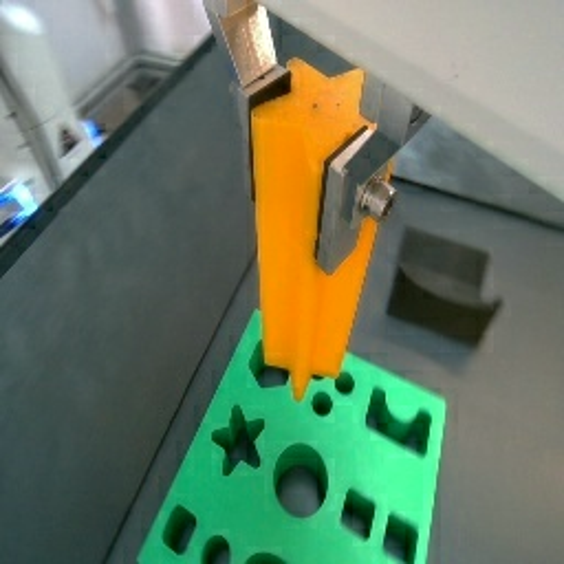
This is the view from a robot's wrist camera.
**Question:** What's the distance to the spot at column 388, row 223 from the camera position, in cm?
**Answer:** 57.0 centimeters

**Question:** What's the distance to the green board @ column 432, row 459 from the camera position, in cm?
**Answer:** 33.6 centimeters

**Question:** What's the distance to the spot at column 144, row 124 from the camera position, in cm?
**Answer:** 44.6 centimeters

